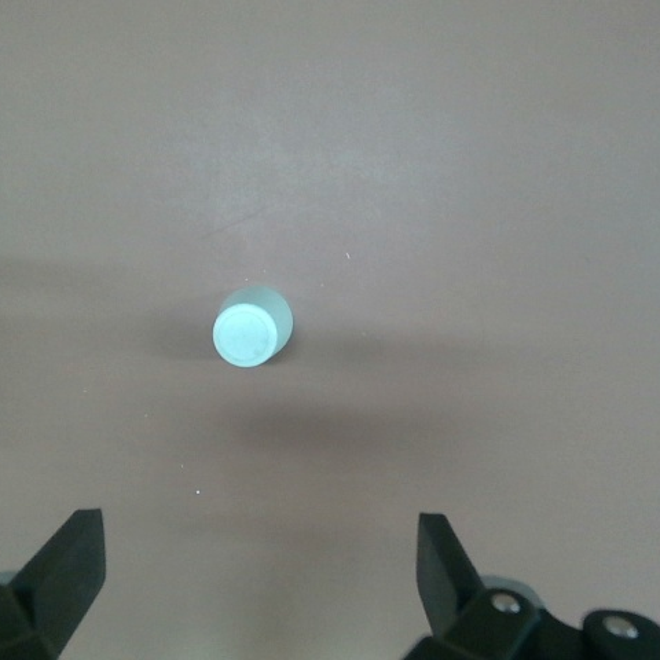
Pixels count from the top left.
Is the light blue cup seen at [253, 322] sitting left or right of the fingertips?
Left!
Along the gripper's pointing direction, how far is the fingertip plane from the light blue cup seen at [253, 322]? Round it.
Close to 30 cm.
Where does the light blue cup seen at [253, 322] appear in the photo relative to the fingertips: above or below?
The light blue cup seen at [253, 322] appears above the fingertips in the photo.
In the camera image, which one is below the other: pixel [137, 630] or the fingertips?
In the camera image, pixel [137, 630] is below the fingertips.
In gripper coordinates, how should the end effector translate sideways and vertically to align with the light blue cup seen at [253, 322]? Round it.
You'd move 3 cm left and 3 cm up.
